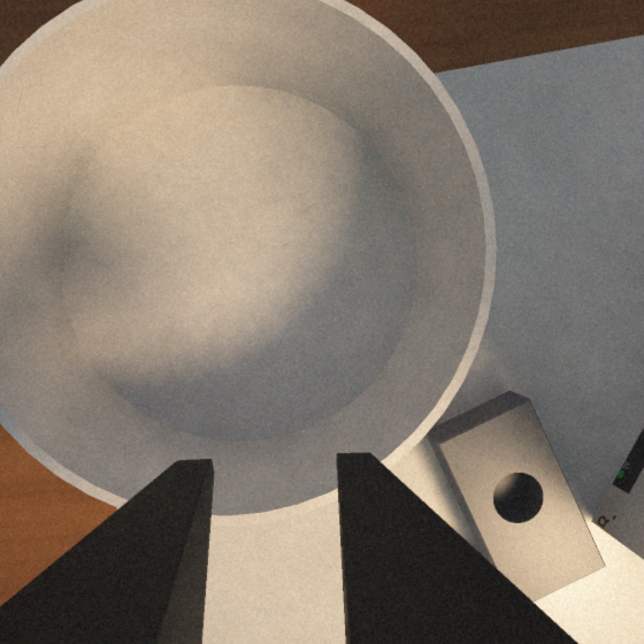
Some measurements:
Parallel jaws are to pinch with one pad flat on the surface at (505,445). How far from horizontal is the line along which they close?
approximately 90 deg
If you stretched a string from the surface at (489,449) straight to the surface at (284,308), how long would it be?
approximately 79 millimeters
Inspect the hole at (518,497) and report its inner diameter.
approximately 16 millimeters
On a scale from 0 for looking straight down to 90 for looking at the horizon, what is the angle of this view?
approximately 4 deg
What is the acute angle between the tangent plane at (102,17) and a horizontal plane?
approximately 89 deg
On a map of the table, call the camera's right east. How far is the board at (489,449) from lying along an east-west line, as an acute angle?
approximately 65 deg
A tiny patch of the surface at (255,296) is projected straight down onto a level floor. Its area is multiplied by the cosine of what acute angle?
approximately 0 deg
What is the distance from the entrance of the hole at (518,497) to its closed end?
approximately 13 millimeters
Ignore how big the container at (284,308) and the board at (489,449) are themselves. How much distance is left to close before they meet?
approximately 22 millimeters
